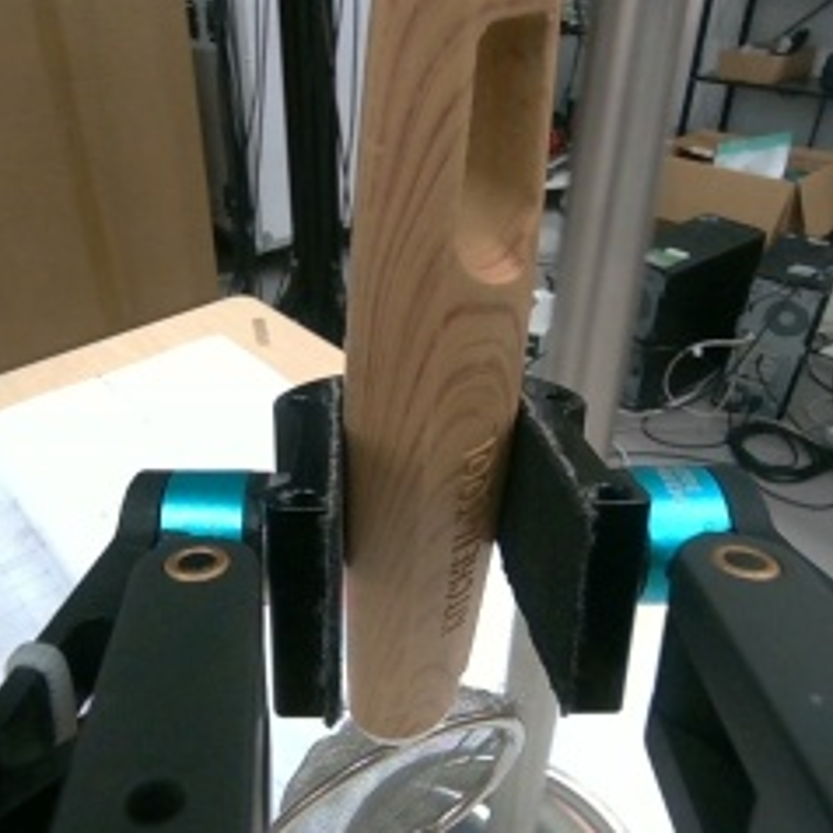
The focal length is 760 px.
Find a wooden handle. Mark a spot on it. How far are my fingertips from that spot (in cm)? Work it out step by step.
Where the fingertips would meet: at (402, 470), depth ≈ 11.2 cm
Wooden handle: at (460, 85), depth ≈ 7.4 cm
Ahead = object depth - fingertip depth = 7.4 - 11.2 = -3.8 cm
Right of the fingertips ≈ 0.3 cm
Down from the fingertips ≈ -4.1 cm
Distance = sqrt(ahead^2 + right^2 + down^2) = sqrt((-3.8)^2 + 0.3^2 + (-4.1)^2) = 5.6 cm
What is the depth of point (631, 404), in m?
1.74
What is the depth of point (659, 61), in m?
0.14
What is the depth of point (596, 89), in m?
0.15
